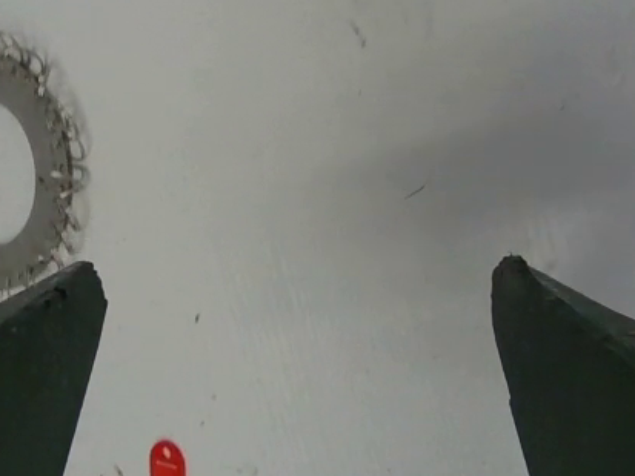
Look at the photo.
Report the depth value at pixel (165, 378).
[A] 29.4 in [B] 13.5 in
[B]
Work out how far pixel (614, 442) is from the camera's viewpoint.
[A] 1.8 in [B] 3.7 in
[B]
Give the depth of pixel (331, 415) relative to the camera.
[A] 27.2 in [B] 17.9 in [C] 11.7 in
[C]
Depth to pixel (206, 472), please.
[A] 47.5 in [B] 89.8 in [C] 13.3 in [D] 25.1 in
[C]
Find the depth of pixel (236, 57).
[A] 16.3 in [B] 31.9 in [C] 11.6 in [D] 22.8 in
[C]
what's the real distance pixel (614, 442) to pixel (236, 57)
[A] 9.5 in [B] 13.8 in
[A]
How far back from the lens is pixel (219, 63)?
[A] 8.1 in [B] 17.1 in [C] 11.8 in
[C]
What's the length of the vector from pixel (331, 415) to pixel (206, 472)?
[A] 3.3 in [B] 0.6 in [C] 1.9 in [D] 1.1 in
[A]
